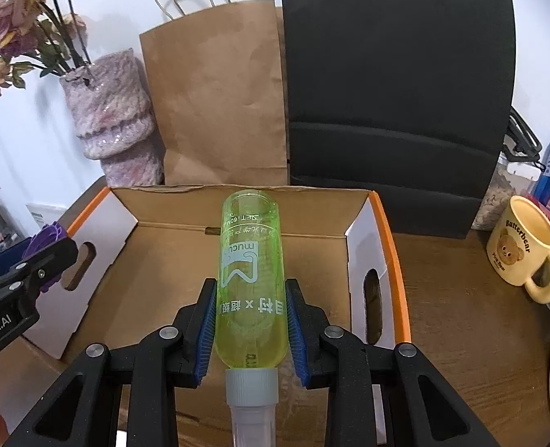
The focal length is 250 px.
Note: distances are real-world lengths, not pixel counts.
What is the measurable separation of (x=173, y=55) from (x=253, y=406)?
35.8 centimetres

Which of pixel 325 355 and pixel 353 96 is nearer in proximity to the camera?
pixel 325 355

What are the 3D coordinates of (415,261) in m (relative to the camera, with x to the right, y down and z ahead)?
(0.163, 0.044, 0.255)

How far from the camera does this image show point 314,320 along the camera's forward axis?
0.085 meters

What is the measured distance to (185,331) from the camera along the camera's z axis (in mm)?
75

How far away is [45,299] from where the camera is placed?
0.165 metres

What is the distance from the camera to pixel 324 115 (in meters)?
0.225

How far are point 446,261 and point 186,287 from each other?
30.2cm

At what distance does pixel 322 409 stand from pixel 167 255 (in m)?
0.233

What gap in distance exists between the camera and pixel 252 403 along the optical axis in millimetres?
74

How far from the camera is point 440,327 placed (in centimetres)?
19.2

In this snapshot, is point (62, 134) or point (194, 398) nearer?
point (194, 398)

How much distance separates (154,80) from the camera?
0.285 metres

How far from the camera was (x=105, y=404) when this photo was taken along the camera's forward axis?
0.043 m

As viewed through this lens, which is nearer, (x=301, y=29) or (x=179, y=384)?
(x=179, y=384)

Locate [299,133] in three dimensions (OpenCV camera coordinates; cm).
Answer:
(2.6, -9.1, 24.2)

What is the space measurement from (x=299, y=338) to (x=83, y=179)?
0.693 m

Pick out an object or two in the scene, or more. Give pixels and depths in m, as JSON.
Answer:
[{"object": "green spray bottle", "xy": [251, 281], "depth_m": 0.100}]
